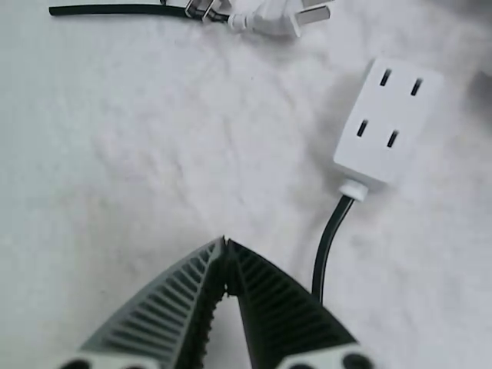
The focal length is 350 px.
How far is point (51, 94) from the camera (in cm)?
19.3
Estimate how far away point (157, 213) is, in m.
0.165
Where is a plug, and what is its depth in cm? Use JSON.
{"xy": [277, 17], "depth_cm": 14.6}
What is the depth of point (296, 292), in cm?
10.1
